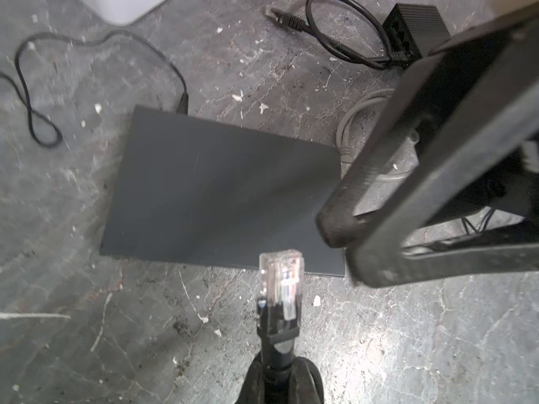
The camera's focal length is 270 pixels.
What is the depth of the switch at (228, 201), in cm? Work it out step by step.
True size ≈ 10.1 cm
Edge pixels: (220, 266), (238, 126)
Size in the image = √((238 - 220)² + (266 - 126)²) = 141 px
Distance = focal length × true size / size in the image = 270 × 10.1 / 141 = 19.3 cm
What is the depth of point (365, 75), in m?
0.302
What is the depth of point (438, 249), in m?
0.082
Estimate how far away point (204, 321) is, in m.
0.183
